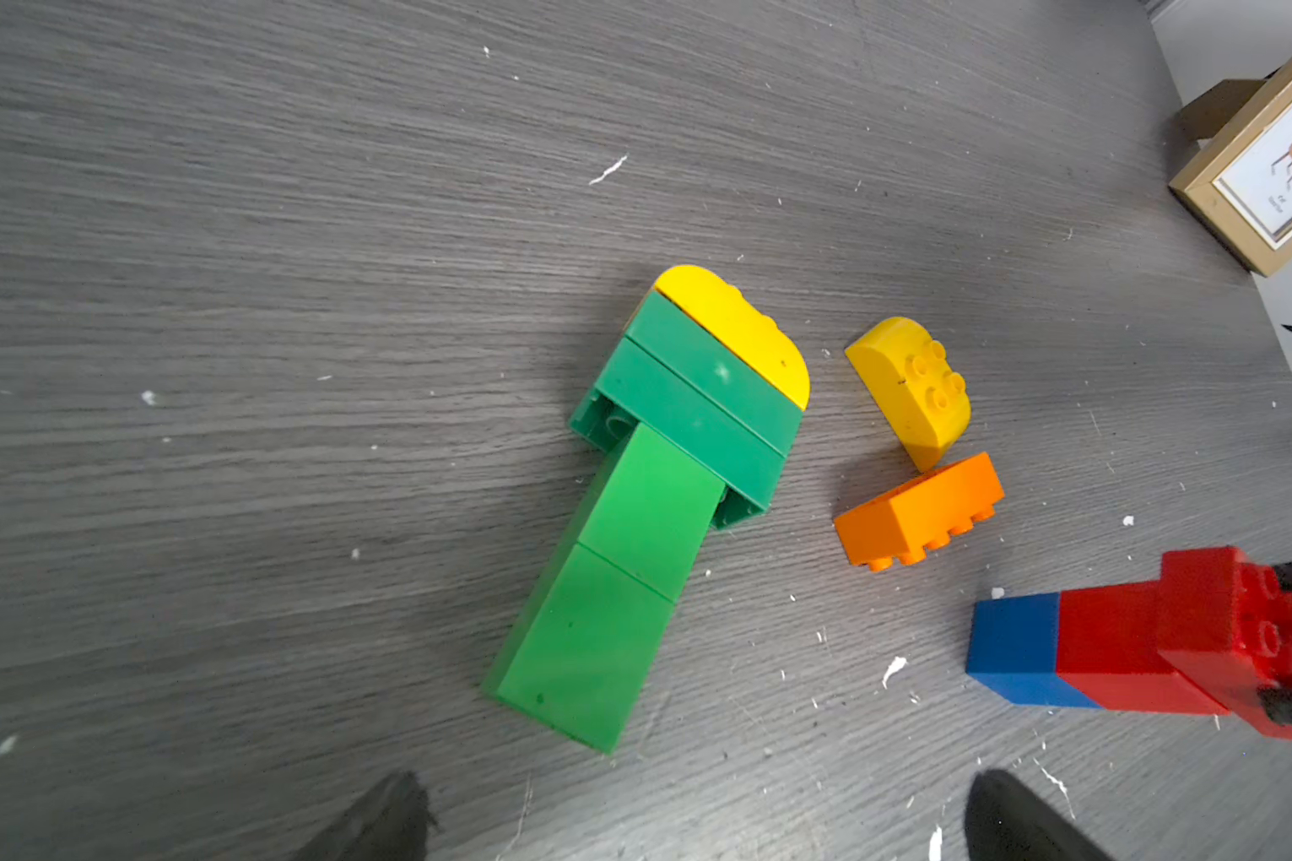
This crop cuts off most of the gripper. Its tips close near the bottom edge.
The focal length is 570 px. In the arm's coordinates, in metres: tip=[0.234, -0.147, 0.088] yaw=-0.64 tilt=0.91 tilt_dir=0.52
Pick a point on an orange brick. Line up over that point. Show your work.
Orange brick: at (919, 512)
Going straight down, the gripper lands at: (564, 767)
Error right in the picture ≈ 0.113 m
Error up in the picture ≈ 0.076 m
Picture right, in the arm's axes = (cos(yaw), sin(yaw)) = (cos(-0.64), sin(-0.64)) = (0.802, -0.597)
Picture up, in the arm's axes = (-sin(yaw), cos(yaw)) = (0.597, 0.802)
Move = error right × picture right + error up × picture up = 0.113 × (0.802, -0.597) + 0.076 × (0.597, 0.802) = (0.136, -0.007) m
New position = tip + move = (0.234, -0.147) + (0.136, -0.007) = (0.370, -0.154) m
Length of the move = √(0.136² + (-0.007)²) = 0.136 m
Lined up before moving (within 0.02 m)? 0.136 ≥ 0.02, so no
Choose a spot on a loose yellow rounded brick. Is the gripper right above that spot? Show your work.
Loose yellow rounded brick: at (910, 389)
Going straight down, the gripper lands at: (564, 767)
Error right in the picture ≈ 0.130 m
Error up in the picture ≈ 0.130 m
Picture right, in the arm's axes = (cos(yaw), sin(yaw)) = (cos(-0.64), sin(-0.64)) = (0.802, -0.597)
Picture up, in the arm's axes = (-sin(yaw), cos(yaw)) = (0.597, 0.802)
Move = error right × picture right + error up × picture up = 0.130 × (0.802, -0.597) + 0.130 × (0.597, 0.802) = (0.182, 0.027) m
New position = tip + move = (0.234, -0.147) + (0.182, 0.027) = (0.416, -0.120) m
Length of the move = √(0.182² + 0.027²) = 0.184 m
Lined up (within 0.02 m)? 0.184 ≥ 0.02, so no
